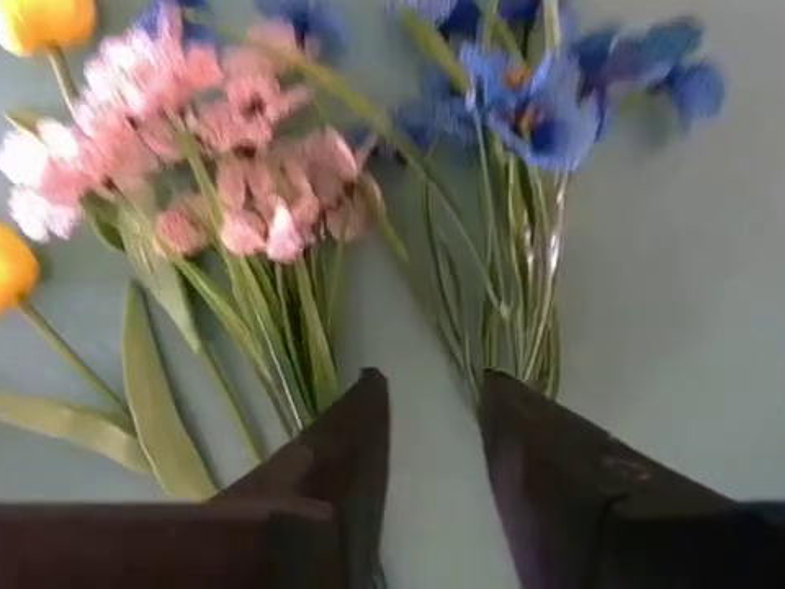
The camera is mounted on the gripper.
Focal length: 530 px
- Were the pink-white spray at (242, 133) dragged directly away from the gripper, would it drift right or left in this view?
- Left
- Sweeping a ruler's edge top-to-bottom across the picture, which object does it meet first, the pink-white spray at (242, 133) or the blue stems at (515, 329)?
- The pink-white spray
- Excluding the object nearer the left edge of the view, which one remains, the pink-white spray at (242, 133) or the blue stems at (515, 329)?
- The blue stems
